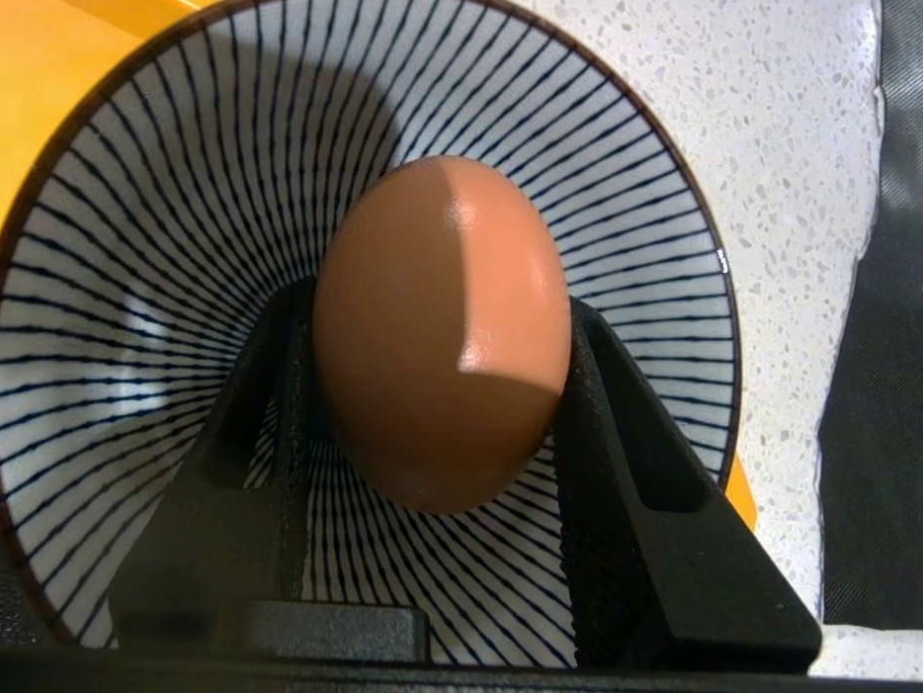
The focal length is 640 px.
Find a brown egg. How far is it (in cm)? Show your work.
Position in the image: (462, 305)
Endpoints: (313, 335), (569, 335)
Apparent size = 569 − 313 = 256 px
Real size ≈ 4.0 cm
Distance from the camera = focal length × real size / apparent size = 640 × 4.0 / 256 = 10.0 cm
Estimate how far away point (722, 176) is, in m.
0.207
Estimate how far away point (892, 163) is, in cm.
24.8
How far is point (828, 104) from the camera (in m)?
0.233
